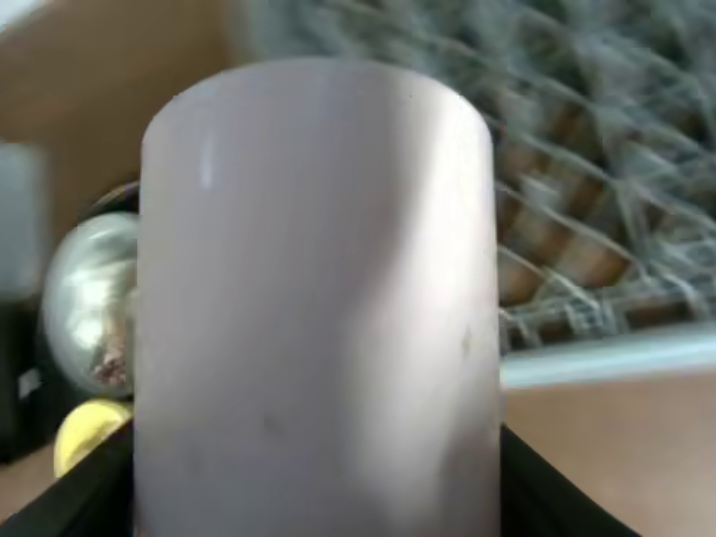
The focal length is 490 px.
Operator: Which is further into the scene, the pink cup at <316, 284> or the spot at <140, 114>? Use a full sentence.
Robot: Given the pink cup at <316, 284> and the spot at <140, 114>, the farther one from the lens is the spot at <140, 114>.
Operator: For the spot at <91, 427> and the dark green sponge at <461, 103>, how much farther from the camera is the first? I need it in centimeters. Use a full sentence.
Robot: This image doesn't seem to have a dark green sponge in it.
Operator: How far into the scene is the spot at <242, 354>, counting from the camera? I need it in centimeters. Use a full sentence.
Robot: The camera's distance to the spot at <242, 354> comes out to 6.3 centimetres.
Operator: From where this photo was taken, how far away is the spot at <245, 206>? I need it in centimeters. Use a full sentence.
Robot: The depth of the spot at <245, 206> is 6.6 centimetres.
